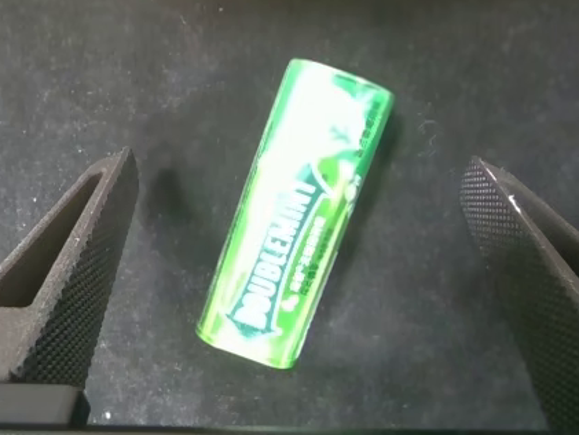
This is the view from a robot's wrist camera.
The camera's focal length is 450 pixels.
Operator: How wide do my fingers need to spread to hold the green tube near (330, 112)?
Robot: The green tube near (330, 112): about 1.1 inches.
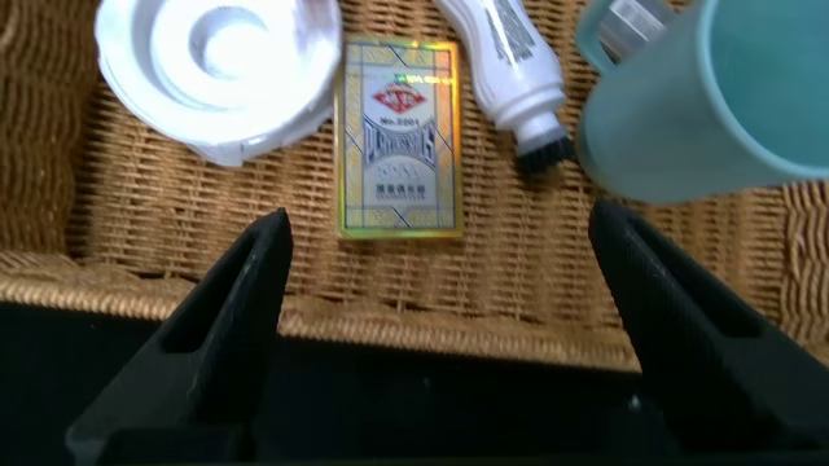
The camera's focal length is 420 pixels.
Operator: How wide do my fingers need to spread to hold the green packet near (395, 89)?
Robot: The green packet near (395, 89): about 2.4 inches.
